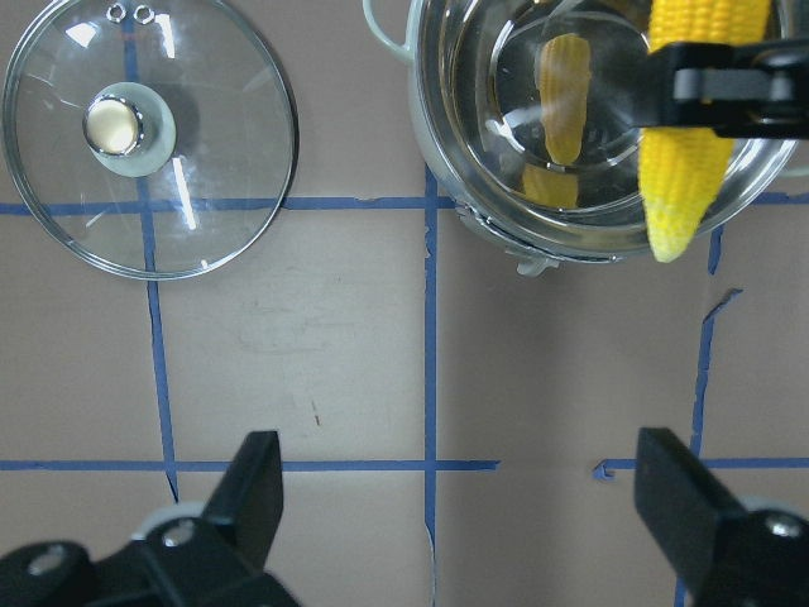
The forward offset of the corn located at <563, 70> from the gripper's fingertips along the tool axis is 31.3 centimetres.
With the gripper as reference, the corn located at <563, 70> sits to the right.
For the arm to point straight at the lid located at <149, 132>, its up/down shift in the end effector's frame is 10.3 centimetres up.
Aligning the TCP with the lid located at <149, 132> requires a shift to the left.
